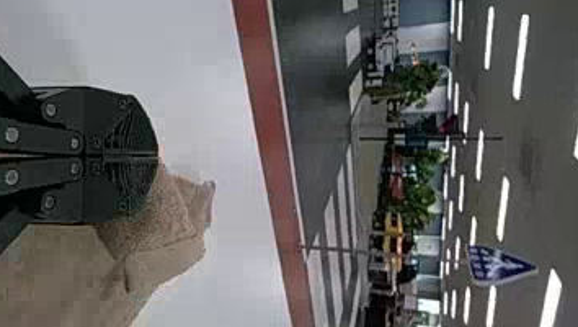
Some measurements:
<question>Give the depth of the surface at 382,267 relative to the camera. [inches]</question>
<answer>320.2 in</answer>
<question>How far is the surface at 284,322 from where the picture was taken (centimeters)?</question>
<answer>73.8 cm</answer>
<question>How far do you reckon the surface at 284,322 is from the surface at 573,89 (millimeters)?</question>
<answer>4496 mm</answer>
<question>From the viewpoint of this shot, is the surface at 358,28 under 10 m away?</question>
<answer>yes</answer>
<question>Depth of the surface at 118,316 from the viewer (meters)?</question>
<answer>0.285 m</answer>
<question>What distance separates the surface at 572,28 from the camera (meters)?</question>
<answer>3.859 m</answer>
